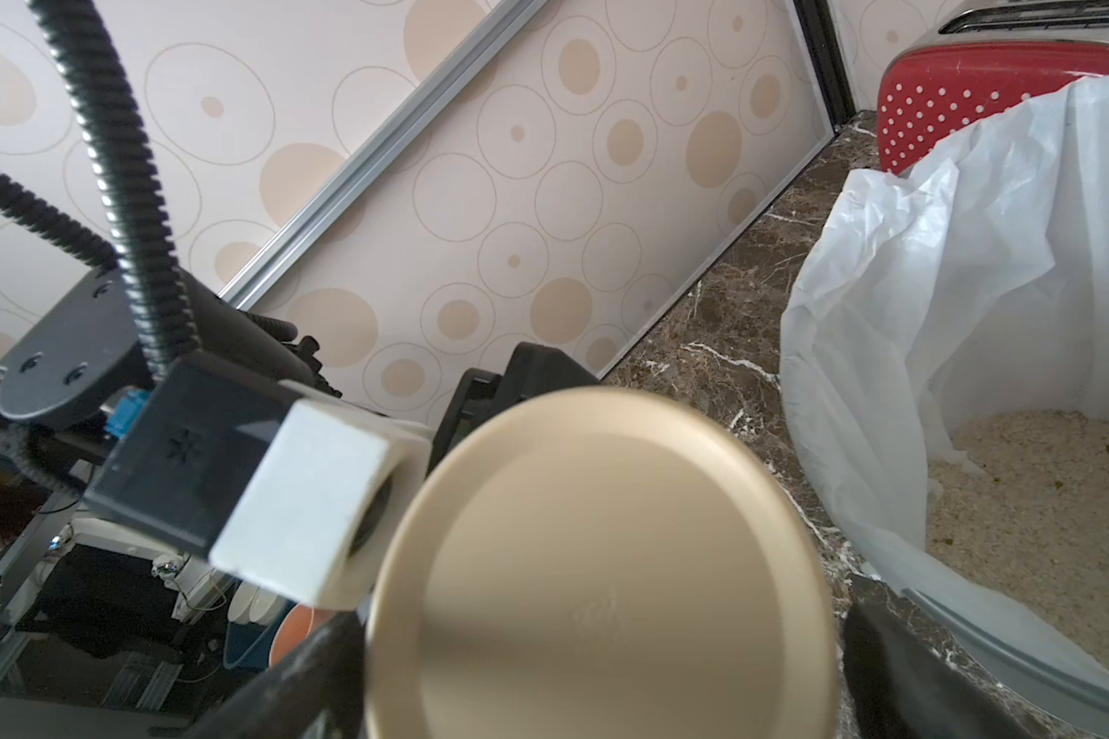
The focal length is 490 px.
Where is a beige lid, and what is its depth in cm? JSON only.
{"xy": [605, 633], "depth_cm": 8.4}
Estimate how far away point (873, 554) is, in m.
0.186
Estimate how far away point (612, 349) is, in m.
0.845
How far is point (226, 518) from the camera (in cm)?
8.4
